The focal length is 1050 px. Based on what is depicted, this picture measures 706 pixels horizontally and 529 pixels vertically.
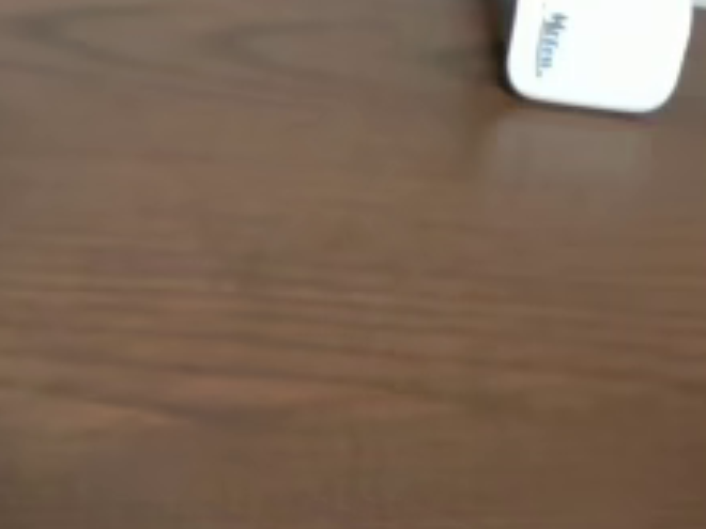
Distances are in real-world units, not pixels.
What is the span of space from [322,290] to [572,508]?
12.0 cm

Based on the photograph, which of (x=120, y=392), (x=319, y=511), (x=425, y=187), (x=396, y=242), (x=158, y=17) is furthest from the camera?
(x=158, y=17)

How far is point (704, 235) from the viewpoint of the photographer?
43.6cm

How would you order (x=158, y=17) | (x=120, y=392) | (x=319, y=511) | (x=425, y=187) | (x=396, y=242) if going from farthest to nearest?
(x=158, y=17)
(x=425, y=187)
(x=396, y=242)
(x=120, y=392)
(x=319, y=511)

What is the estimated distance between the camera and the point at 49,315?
13.73 inches

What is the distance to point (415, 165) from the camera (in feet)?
1.48

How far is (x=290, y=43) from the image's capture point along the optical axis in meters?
0.52

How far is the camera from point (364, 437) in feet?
1.06

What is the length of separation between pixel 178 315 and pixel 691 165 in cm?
26.1

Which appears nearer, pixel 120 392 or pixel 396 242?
pixel 120 392

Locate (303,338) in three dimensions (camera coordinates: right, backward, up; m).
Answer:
(-0.015, -0.354, -0.025)

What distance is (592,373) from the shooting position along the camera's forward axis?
14.10 inches

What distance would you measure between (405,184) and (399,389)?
12.1 centimetres

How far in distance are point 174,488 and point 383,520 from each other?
0.06 meters

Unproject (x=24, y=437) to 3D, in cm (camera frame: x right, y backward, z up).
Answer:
(-9.1, -30.9, -4.9)

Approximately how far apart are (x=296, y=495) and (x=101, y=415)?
63mm

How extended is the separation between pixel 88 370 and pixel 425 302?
0.383 feet

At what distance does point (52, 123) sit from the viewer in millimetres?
437

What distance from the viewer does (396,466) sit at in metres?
0.32

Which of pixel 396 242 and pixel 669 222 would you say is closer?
pixel 396 242

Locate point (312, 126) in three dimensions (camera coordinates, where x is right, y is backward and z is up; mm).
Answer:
(-16, -462, 60)

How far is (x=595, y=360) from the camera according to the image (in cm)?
36.3

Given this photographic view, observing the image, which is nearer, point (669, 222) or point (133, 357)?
point (133, 357)
